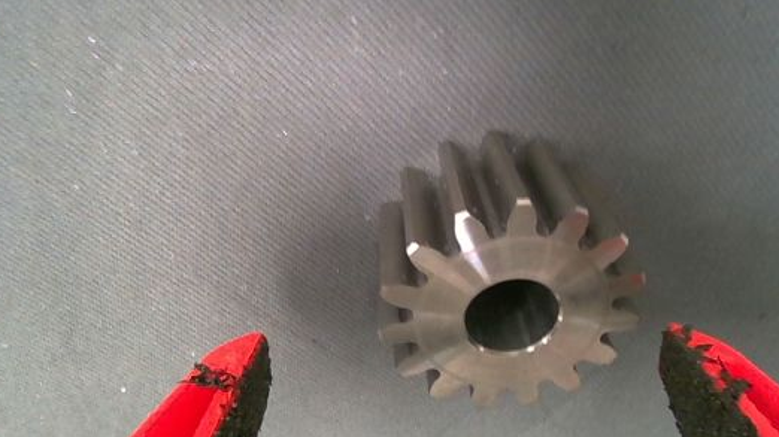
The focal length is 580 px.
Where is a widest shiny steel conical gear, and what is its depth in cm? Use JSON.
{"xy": [475, 239], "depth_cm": 8.3}
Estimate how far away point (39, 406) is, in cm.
12.5
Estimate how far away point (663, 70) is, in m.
0.10
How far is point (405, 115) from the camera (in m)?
0.10
